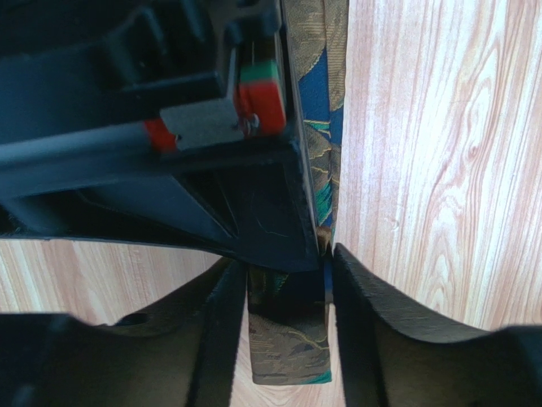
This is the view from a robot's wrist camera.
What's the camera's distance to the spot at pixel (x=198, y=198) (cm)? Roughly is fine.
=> 9 cm
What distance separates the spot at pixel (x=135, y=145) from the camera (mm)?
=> 58 mm
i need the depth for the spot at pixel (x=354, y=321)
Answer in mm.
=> 90 mm
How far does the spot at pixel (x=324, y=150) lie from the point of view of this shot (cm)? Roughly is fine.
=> 11 cm
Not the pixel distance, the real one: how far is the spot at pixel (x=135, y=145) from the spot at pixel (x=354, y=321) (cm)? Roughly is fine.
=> 6 cm
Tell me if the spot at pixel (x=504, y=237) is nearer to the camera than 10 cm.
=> nope
